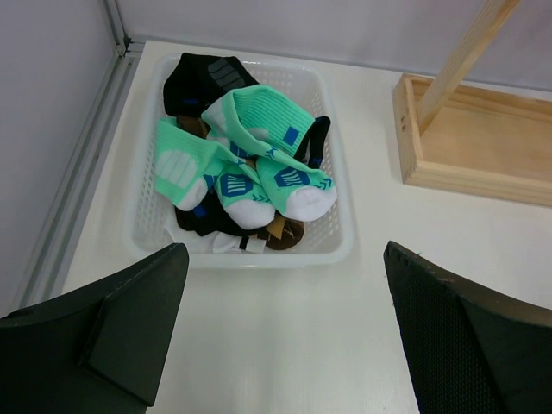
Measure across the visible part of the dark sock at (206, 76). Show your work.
Real size ≈ 12.4 cm
Endpoints: (164, 100), (237, 59)
Apparent size = √((237 − 164)² + (100 − 59)²) = 84 px
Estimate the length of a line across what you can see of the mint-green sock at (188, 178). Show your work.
Real size ≈ 9.4 cm
Endpoints: (171, 201), (216, 142)
Apparent size = √((216 − 171)² + (201 − 142)²) = 74 px
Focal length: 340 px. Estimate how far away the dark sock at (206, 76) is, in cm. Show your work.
Distance from the camera = focal length × real size / apparent size = 340 × 12.4 / 84 = 50.2 cm
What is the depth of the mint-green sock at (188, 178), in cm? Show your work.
Distance from the camera = focal length × real size / apparent size = 340 × 9.4 / 74 = 43.2 cm
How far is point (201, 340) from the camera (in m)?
0.414
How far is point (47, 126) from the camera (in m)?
0.481
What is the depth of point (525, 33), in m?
0.704
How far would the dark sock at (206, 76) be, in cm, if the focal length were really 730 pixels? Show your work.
Distance from the camera = focal length × real size / apparent size = 730 × 12.4 / 84 = 107.8 cm
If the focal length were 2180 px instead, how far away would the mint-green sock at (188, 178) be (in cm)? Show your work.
Distance from the camera = focal length × real size / apparent size = 2180 × 9.4 / 74 = 276.9 cm
